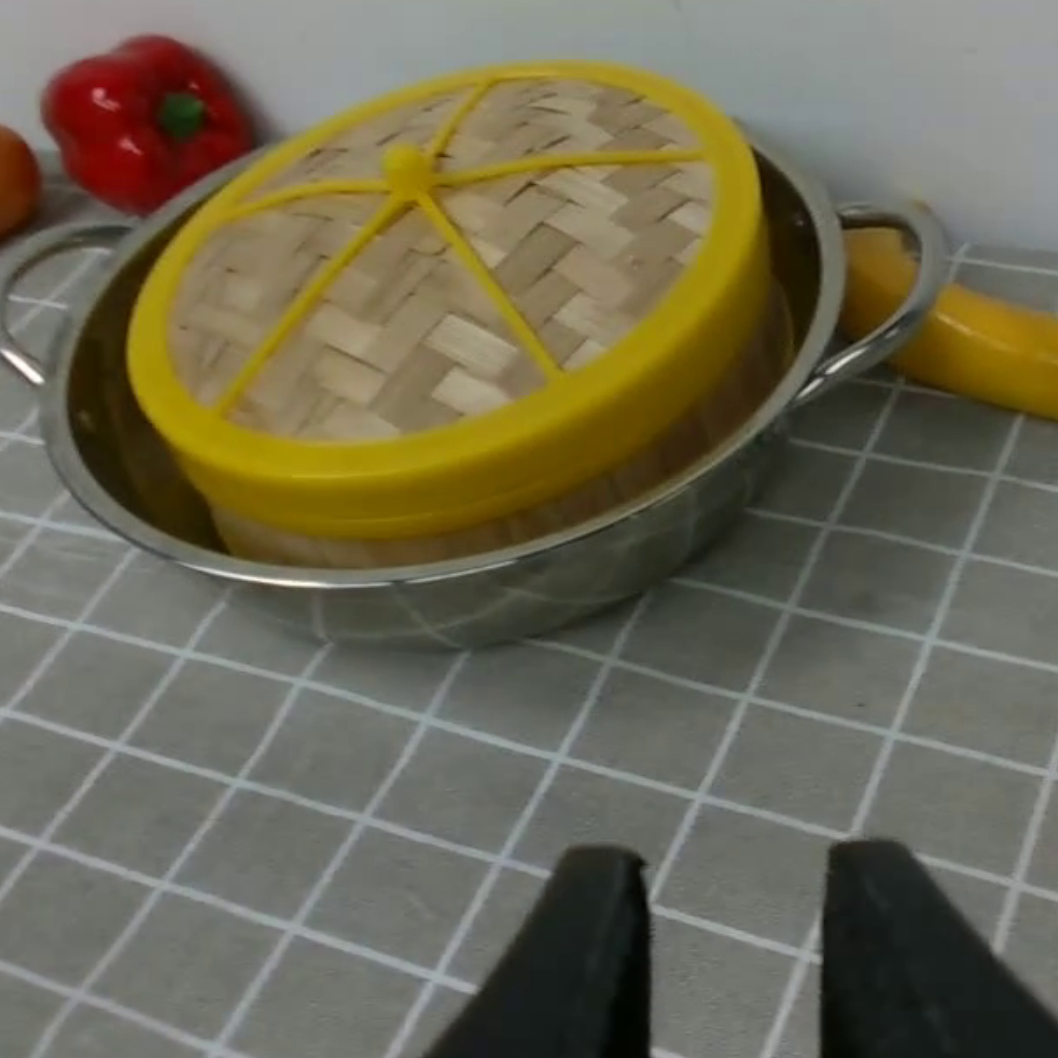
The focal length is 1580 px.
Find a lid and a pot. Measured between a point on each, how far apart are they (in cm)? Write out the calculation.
Lid: pixel (452, 299), depth: about 51.3 cm
Pot: pixel (490, 597), depth: about 49.4 cm
Gap in the image plane: about 9.7 cm
Depth gap = 51.3 - 49.4 = 1.9 cm
Total distance = sqrt(gap in the image plane^2 + depth gap^2) = sqrt(9.7^2 + 1.9^2) = 9.9 cm
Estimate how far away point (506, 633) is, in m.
0.520
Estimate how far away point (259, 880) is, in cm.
49.1
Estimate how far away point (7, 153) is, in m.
0.741
